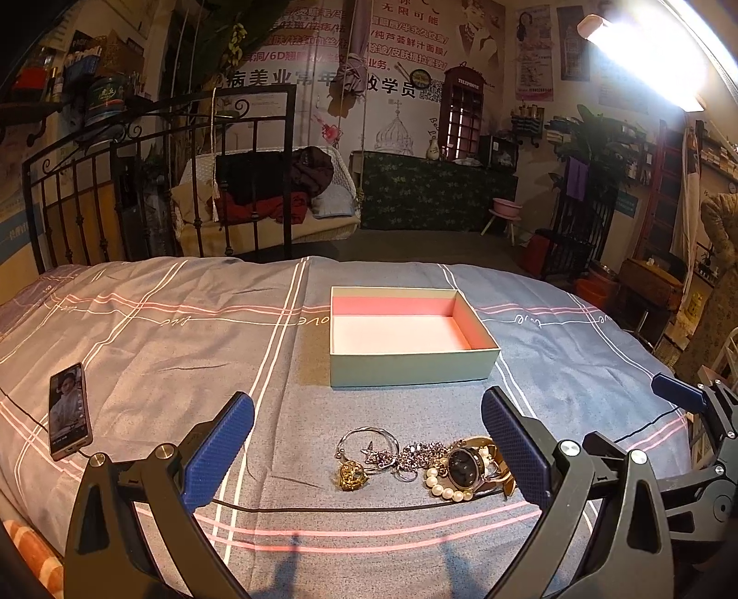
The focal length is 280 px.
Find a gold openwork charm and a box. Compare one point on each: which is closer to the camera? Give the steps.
Gold openwork charm: pixel (352, 477), depth ≈ 20.8 cm
Box: pixel (390, 335), depth ≈ 40.9 cm
Compare the depths: 20.8 < 40.9
Closer to the camera: gold openwork charm
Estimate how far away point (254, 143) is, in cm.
83.8
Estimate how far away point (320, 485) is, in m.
0.204
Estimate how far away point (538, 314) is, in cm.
48.7
